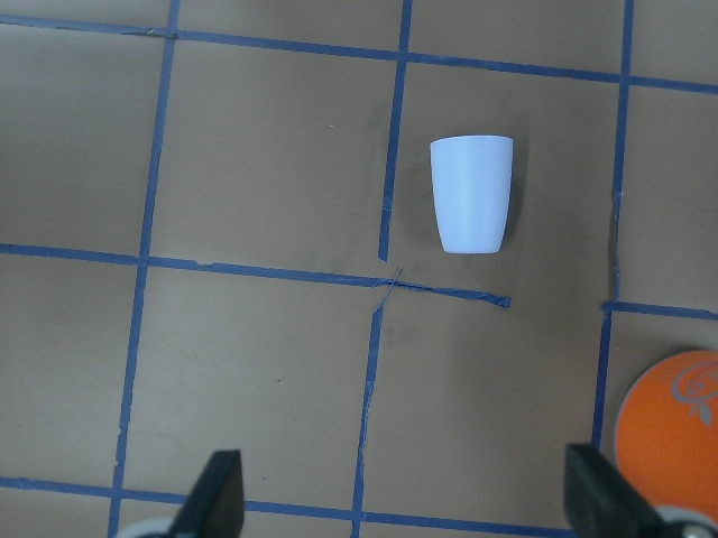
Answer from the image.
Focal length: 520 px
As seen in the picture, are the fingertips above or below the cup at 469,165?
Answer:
Below
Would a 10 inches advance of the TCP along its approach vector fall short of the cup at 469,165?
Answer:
Yes
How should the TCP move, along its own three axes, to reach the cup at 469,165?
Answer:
3.3 inches to the right, then 4.7 inches up, then 12.8 inches forward
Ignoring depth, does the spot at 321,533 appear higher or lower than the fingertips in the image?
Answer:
Lower
